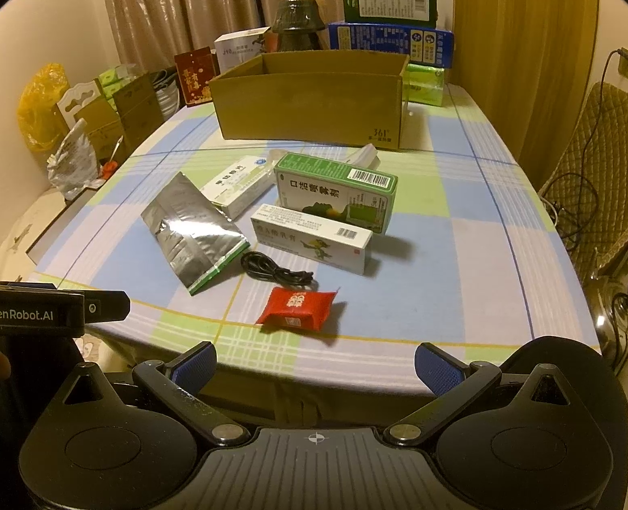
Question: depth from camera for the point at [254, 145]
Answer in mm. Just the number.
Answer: 526

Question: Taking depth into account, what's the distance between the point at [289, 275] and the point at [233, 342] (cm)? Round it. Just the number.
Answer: 9

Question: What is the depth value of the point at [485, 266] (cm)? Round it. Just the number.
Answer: 30

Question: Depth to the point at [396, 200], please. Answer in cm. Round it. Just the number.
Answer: 38

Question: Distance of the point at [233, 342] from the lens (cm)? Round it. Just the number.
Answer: 26

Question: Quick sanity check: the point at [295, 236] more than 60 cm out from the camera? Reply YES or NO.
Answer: NO

